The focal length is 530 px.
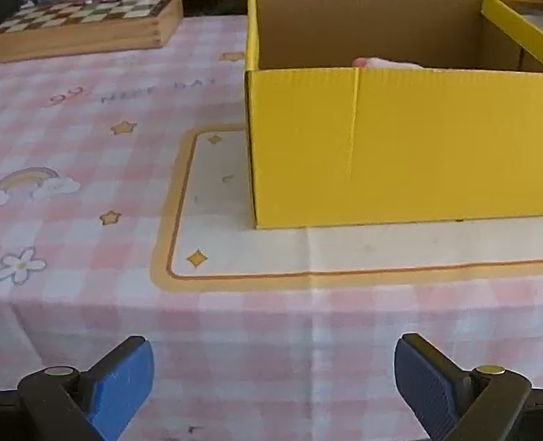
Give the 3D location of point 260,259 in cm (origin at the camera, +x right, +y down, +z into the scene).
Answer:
(-0.7, 2.6, 35.0)

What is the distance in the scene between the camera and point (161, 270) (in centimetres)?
34.3

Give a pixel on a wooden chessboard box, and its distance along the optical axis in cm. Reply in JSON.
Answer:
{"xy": [82, 22], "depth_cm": 65.7}

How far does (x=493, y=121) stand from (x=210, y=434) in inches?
12.64

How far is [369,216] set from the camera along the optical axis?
367mm

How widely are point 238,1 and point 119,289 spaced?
0.633 metres

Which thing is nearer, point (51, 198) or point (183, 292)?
point (183, 292)

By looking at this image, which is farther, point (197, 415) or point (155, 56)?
point (155, 56)

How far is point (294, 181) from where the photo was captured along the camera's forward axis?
1.135 ft

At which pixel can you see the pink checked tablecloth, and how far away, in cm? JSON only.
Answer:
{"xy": [47, 153], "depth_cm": 47.0}

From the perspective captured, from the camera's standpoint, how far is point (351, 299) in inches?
12.56

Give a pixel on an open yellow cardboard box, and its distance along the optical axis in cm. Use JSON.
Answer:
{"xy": [415, 139], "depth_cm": 32.7}

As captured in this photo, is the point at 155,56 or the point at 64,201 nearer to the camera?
the point at 64,201

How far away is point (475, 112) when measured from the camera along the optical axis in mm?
315

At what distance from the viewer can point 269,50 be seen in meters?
0.501

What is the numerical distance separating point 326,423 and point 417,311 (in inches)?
5.38

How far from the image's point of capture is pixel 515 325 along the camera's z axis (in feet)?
1.036

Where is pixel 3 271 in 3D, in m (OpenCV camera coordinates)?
(-0.192, 0.037, 0.342)

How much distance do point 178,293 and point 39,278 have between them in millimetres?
102

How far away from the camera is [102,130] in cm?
50.0
